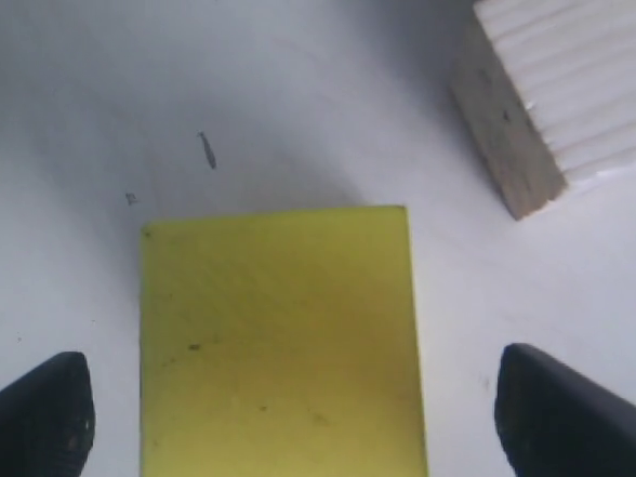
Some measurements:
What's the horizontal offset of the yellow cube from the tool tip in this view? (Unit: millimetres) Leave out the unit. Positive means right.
-3

